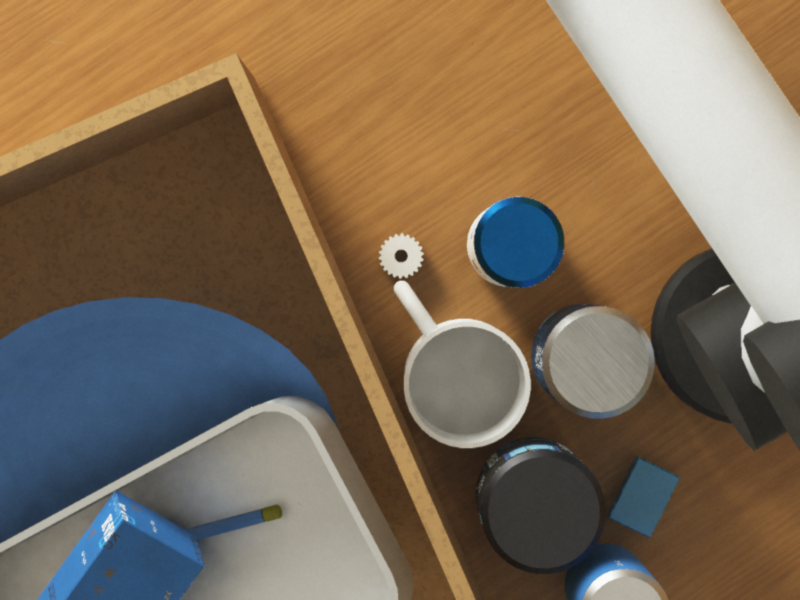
<question>Please estimate how far the block at 642,496 lies from the can at 593,360.
1) 0.10 meters
2) 0.14 meters</question>
<answer>2</answer>
<question>Along the viewing direction, how far away is the can at 593,360?
1) 2.81 meters
2) 5.86 meters
3) 1.35 meters</question>
<answer>3</answer>
<question>Guess how far the block at 642,496 is from the lens.
1) 1.45 meters
2) 0.82 meters</question>
<answer>1</answer>
<question>Can you tell how far the gear at 396,246 is from the camera?
1) 1.01 meters
2) 2.08 meters
3) 1.45 meters</question>
<answer>3</answer>
<question>How far does the spot at 14,62 lie from the point of view of this shot?
1) 0.81 meters
2) 1.47 meters</question>
<answer>2</answer>
